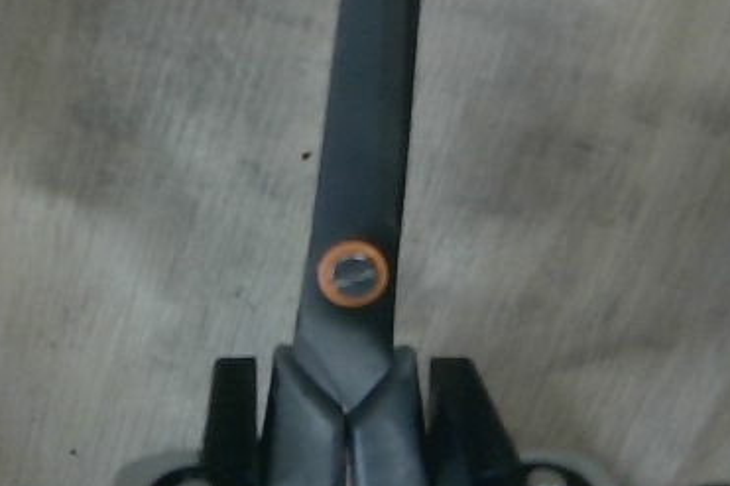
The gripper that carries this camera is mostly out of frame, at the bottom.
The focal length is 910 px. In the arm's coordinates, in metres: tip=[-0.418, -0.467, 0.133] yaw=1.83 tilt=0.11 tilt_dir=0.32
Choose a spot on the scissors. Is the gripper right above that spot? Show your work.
Scissors: pixel (370, 128)
Going straight down, the gripper lands at: (343, 476)
Offset right in the image ≈ 0.003 m
Offset up in the image ≈ 0.065 m
Image right, in the arm's axes = (cos(yaw), sin(yaw)) = (cos(1.83), sin(1.83)) = (-0.256, 0.967)
Image up, in the arm's axes = (-sin(yaw), cos(yaw)) = (-0.967, -0.256)
Move = offset right × image right + offset up × image up = 0.003 × (-0.256, 0.967) + 0.065 × (-0.967, -0.256) = (-0.064, -0.014) m
Target = tip + move = (-0.418, -0.467) + (-0.064, -0.014) = (-0.482, -0.481) m
Distance to move = √((-0.064)² + (-0.014)²) = 0.066 m
Lined up (within 0.02 m)? 0.066 ≥ 0.02, so no
